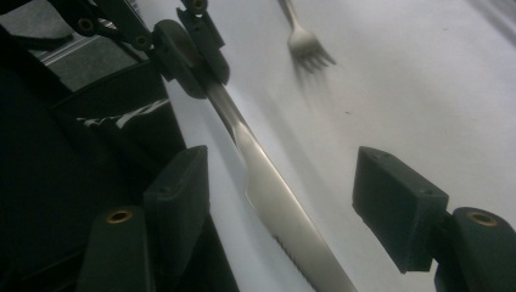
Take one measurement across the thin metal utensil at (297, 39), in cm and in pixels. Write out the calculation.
True span ≈ 2.1 cm
Endpoints: (288, 46), (309, 31)
Span in the image = √((309 − 288)² + (46 − 31)²) = 26 px
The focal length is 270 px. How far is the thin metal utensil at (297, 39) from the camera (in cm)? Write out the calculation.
Distance from the camera = focal length × true span / span in the image = 270 × 2.1 / 26 = 21.8 cm
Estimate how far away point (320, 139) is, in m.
0.186
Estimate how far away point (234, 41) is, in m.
0.222
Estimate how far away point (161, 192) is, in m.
0.070
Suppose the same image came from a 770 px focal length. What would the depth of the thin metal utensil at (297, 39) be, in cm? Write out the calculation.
Distance from the camera = focal length × true span / span in the image = 770 × 2.1 / 26 = 62.2 cm
